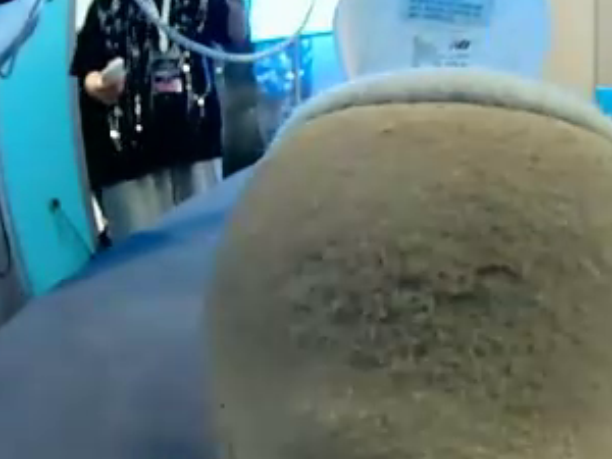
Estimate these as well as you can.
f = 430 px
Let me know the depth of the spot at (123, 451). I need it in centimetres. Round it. 16 centimeters.
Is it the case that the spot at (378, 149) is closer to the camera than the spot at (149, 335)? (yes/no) yes
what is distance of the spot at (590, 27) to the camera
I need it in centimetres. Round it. Approximately 175 centimeters.
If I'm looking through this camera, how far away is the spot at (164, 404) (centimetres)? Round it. 19 centimeters, roughly.
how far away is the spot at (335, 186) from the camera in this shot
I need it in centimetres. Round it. Estimated at 5 centimeters.
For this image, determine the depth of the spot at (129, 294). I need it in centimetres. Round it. It's 33 centimeters away.
